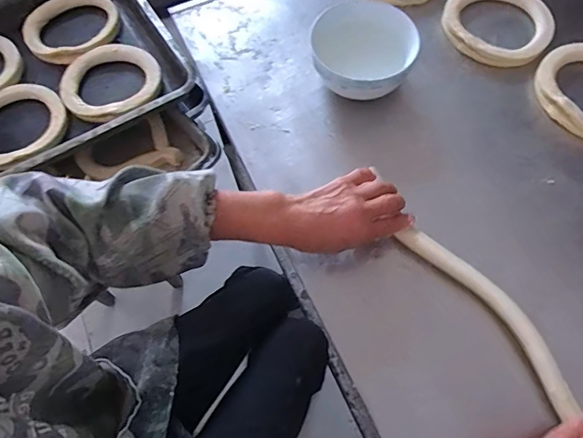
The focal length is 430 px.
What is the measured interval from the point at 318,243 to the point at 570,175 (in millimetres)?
369

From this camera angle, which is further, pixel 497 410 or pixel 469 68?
pixel 469 68

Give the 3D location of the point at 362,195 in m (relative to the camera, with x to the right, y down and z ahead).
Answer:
(0.080, -0.027, 0.488)

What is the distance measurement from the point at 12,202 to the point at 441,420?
0.474 metres

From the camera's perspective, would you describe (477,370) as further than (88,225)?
Yes

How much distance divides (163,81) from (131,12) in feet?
0.706

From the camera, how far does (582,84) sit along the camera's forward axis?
62.7 cm

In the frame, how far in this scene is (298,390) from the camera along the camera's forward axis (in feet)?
2.314

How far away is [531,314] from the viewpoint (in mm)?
513

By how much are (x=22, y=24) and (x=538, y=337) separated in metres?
1.039

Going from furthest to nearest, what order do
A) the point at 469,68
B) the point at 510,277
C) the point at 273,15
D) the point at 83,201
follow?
the point at 273,15 > the point at 469,68 > the point at 510,277 > the point at 83,201

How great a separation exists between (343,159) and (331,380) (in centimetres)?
84.4

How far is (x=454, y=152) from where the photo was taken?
0.594 metres

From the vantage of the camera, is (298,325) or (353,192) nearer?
(353,192)

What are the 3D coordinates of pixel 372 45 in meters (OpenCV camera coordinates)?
(0.113, -0.241, 0.591)

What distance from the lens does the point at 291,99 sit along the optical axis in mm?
652

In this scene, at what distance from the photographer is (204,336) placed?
73.4 cm

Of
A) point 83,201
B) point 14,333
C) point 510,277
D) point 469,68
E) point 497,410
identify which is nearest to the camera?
point 14,333

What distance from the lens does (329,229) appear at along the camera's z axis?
18.72 inches

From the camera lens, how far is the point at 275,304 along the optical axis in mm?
773

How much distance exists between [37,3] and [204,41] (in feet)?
1.410

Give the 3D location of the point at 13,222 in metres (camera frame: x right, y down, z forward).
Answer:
(-0.218, 0.003, 0.349)

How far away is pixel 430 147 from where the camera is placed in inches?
23.65
